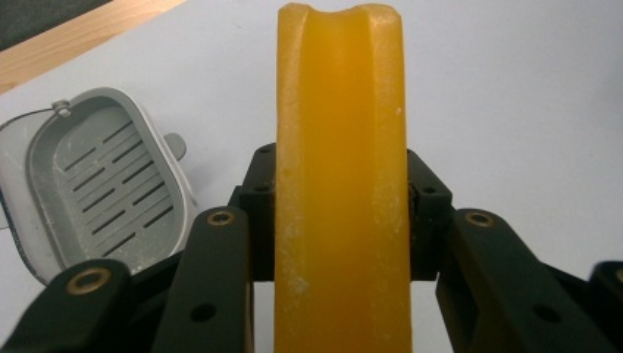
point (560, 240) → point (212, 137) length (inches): 10.9
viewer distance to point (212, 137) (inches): 9.8
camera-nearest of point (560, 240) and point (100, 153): point (100, 153)
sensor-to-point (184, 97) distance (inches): 10.2
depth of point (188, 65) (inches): 10.6
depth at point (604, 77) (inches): 11.3
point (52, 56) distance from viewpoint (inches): 11.0
